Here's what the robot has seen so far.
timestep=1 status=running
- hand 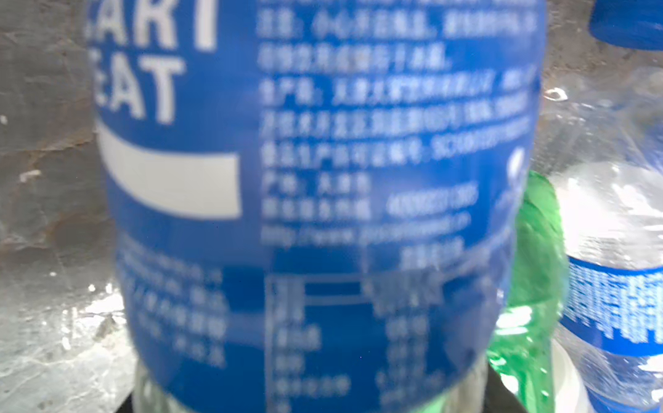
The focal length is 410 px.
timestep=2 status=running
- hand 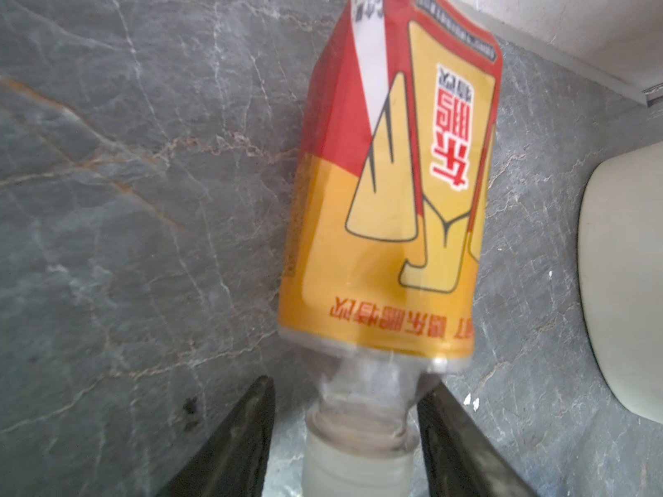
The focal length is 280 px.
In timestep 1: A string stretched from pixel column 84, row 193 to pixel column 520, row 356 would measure 126 mm.
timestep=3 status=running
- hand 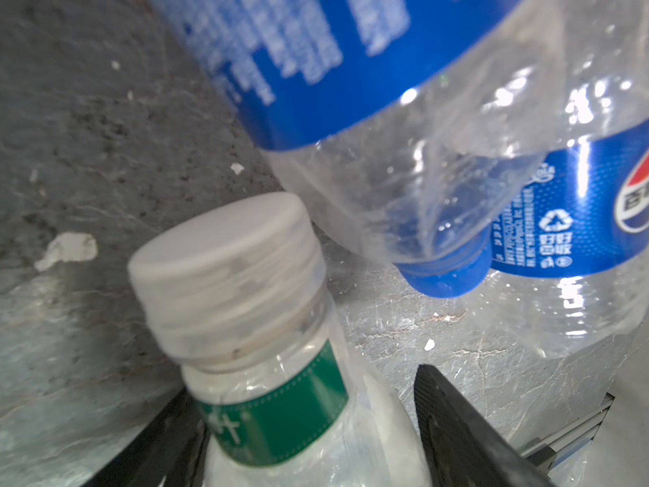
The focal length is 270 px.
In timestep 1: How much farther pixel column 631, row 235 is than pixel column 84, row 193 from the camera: 25 mm.
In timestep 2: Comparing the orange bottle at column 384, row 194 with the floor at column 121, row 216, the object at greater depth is the floor.
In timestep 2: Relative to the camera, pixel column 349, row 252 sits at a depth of 67 mm.
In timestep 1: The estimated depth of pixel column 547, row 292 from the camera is 118 mm.
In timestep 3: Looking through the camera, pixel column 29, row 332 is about 68 mm away.
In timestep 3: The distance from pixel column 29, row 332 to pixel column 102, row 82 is 60 mm.
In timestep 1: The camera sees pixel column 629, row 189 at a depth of 129 mm.
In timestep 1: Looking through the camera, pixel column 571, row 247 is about 152 mm away.
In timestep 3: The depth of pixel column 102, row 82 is 59 mm.
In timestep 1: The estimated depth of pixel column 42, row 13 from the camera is 94 mm.
